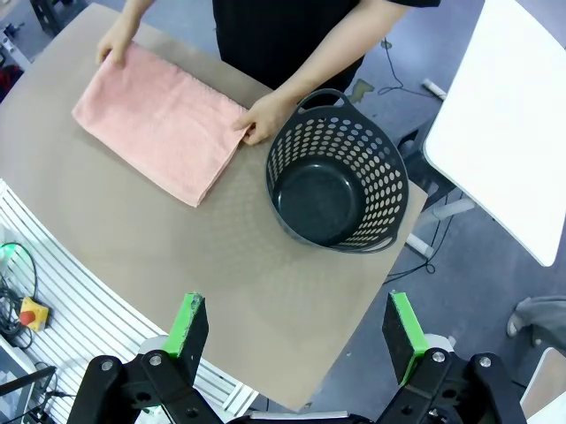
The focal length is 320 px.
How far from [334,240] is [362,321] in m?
1.06

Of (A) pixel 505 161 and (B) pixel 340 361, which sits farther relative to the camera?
(B) pixel 340 361

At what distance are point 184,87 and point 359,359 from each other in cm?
149.4

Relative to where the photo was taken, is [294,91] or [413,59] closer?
[294,91]

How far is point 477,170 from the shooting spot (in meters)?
0.78

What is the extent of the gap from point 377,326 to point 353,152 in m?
1.24

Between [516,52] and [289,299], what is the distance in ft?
4.13

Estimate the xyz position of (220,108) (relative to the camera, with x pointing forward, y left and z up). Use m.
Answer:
(0.685, 0.144, 0.248)

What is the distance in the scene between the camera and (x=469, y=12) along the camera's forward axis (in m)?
2.11

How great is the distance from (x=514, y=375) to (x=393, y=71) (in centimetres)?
221.8

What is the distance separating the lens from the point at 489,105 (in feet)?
2.71

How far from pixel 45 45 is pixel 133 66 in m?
1.96

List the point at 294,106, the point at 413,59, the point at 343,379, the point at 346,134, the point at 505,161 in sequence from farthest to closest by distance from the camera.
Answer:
the point at 413,59
the point at 343,379
the point at 505,161
the point at 294,106
the point at 346,134

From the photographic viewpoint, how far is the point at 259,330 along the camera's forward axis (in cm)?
64.6

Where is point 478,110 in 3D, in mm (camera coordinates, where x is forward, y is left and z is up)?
(816, -591, 328)

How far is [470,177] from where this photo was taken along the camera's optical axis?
0.77 meters

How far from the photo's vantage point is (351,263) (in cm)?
69.0

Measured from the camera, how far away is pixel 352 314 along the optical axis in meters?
0.67

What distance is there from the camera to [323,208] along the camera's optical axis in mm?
702

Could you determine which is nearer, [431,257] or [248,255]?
[248,255]

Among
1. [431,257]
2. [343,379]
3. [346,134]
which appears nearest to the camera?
[346,134]

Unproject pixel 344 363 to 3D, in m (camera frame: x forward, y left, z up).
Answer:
(1.530, -0.311, -0.757)

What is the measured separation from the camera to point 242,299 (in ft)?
2.14
